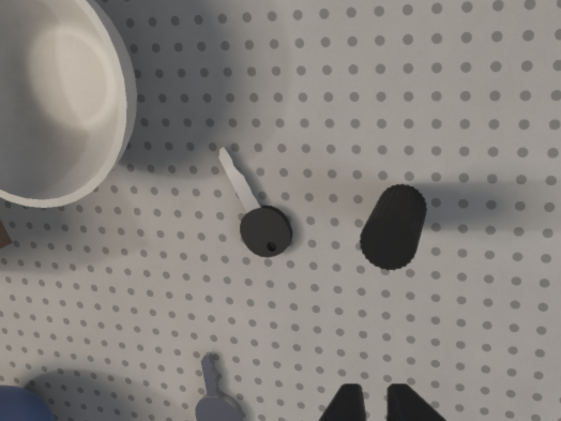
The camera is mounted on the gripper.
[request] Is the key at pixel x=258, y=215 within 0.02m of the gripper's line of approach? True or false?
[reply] False.
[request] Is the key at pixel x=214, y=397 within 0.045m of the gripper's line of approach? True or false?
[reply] False.
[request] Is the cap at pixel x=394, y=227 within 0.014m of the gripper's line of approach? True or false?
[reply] False.
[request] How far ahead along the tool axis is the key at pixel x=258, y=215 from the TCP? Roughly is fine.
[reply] 3in more.
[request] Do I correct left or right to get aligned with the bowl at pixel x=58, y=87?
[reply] Confirmed: left.
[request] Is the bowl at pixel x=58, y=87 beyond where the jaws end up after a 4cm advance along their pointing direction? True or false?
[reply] True.
